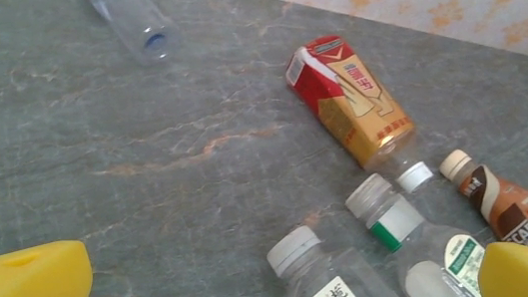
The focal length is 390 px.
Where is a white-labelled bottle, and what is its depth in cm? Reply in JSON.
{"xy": [438, 255], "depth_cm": 29.5}
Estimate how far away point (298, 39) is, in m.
0.516
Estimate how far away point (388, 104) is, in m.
0.380
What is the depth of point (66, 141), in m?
0.326
